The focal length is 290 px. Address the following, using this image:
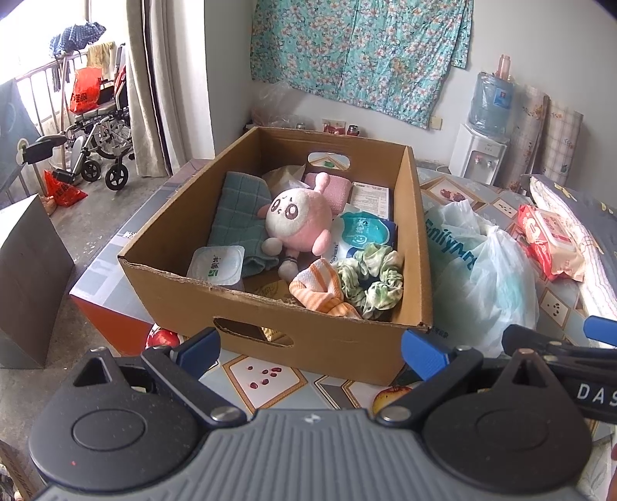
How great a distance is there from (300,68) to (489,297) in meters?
1.817

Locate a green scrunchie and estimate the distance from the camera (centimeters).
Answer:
(370, 277), 33.0 centimeters

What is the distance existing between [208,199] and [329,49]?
5.308ft

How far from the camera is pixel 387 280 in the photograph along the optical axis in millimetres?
301

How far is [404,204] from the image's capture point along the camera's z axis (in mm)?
388

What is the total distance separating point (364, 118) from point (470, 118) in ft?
2.284

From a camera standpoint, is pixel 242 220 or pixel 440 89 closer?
pixel 242 220

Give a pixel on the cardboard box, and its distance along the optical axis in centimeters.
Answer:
(269, 308), 22.3 centimeters

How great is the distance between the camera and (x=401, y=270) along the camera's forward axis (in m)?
0.313

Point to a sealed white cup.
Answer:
(216, 264)

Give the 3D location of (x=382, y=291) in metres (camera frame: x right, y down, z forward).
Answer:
(0.073, 0.028, 0.286)

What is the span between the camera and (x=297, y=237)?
0.369 meters

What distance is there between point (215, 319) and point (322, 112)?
1.825 metres

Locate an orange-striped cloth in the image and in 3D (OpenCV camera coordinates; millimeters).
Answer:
(319, 284), at (10, 23, 321)

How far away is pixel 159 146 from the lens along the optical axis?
1.390m

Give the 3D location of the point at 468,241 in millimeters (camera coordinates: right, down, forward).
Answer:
(190, -27, 312)

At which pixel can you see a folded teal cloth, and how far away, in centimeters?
[239,211], 41.8 centimeters

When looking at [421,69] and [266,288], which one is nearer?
[266,288]

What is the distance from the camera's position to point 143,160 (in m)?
1.442

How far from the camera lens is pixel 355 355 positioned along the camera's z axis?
0.248 meters

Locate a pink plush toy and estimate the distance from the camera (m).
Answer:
[299,220], 0.363 m

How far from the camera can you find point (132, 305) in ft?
1.300

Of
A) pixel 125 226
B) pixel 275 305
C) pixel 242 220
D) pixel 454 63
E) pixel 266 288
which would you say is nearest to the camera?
pixel 275 305
